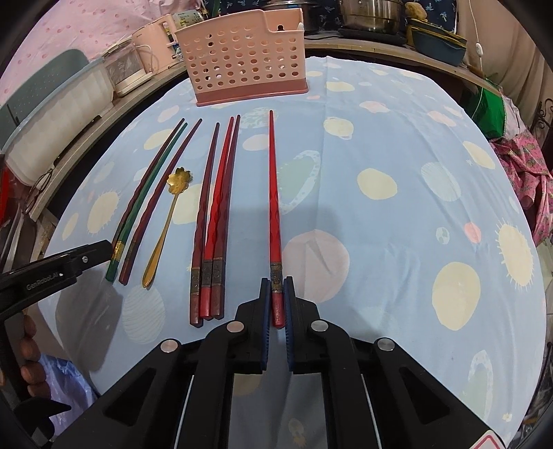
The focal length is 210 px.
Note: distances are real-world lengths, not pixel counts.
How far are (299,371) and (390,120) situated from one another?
0.265 m

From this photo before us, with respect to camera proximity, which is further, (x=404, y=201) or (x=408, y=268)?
(x=404, y=201)

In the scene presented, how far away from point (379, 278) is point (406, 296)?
0.072ft

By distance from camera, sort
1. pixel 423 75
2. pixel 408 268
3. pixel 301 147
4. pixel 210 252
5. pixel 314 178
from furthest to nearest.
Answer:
pixel 423 75, pixel 301 147, pixel 314 178, pixel 210 252, pixel 408 268

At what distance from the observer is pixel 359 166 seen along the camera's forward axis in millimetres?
169

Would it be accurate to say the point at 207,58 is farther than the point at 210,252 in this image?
Yes

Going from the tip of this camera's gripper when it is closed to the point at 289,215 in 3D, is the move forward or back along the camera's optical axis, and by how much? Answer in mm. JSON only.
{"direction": "forward", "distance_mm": 25}

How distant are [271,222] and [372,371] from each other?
0.374 ft

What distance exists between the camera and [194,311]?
12.2 centimetres

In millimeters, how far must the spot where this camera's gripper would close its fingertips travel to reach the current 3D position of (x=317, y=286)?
23

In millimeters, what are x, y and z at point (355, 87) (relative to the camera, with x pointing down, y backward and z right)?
(-230, -268, 124)

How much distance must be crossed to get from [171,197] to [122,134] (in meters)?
0.313

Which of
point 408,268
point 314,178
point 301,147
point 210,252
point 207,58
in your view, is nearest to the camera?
point 408,268

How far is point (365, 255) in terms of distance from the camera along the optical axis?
0.129 metres

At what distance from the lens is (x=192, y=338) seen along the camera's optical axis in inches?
4.56

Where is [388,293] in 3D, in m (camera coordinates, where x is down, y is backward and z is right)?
(0.037, -0.113, 0.067)

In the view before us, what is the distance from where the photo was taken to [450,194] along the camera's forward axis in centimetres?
14.1

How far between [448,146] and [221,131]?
272 millimetres

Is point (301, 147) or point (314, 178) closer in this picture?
point (314, 178)

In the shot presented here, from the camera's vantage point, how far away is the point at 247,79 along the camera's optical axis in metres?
0.257

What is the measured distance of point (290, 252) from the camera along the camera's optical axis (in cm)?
13.9

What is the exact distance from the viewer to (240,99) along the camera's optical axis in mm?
285

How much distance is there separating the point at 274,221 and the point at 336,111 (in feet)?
0.577

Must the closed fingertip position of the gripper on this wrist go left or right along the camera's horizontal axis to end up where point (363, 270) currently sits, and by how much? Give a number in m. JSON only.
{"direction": "right", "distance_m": 0.052}

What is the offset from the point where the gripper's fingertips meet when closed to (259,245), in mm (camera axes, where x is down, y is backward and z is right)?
(-28, -16, -14)

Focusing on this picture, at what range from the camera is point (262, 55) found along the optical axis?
22.3 cm

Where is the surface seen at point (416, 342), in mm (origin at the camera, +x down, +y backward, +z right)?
(65, -94, 81)
